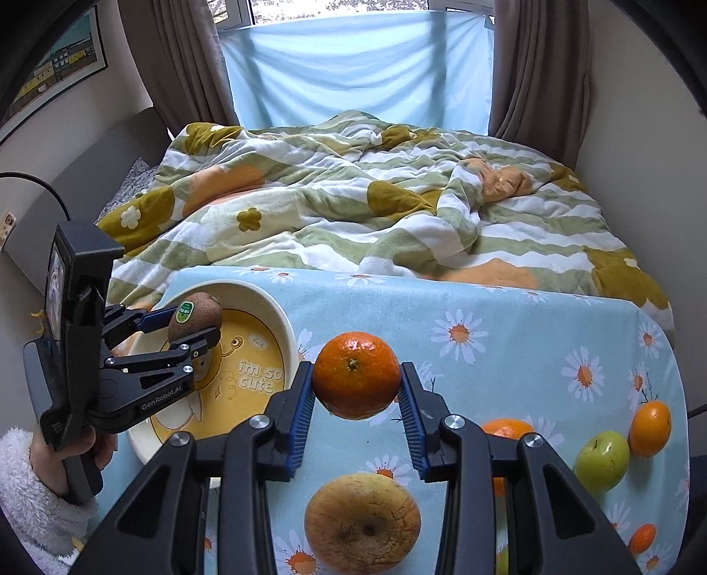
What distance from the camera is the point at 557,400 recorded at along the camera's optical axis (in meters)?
0.184

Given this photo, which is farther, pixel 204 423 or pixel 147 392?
pixel 204 423

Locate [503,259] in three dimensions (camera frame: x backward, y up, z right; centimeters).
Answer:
(-49.1, 8.7, 30.5)

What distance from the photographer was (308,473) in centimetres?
17.8

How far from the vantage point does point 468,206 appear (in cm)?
56.5

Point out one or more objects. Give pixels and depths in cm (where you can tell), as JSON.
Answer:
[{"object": "green apple", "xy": [602, 460]}, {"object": "blue daisy tablecloth", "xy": [507, 318], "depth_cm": 23.8}, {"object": "yellowish apple", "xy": [362, 522], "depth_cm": 11.3}, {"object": "rumpled quilt", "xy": [353, 212], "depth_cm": 61.6}, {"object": "mandarin", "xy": [356, 375], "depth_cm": 9.8}, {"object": "plate", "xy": [283, 323], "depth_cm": 21.6}]

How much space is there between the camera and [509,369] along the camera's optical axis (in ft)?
0.685

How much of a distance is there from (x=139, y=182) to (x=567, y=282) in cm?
152.5

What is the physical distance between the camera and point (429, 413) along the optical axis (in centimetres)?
8.3

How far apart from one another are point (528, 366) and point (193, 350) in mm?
287

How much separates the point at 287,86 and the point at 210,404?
1.451 metres

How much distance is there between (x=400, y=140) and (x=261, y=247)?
650 millimetres

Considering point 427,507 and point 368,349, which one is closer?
point 368,349

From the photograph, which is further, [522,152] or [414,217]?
[522,152]

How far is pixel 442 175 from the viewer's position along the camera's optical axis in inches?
27.30

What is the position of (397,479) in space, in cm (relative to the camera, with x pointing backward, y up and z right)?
(-17.1, -13.2, 3.2)

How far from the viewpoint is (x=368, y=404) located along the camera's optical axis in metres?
0.099

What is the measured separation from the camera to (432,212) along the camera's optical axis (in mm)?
535
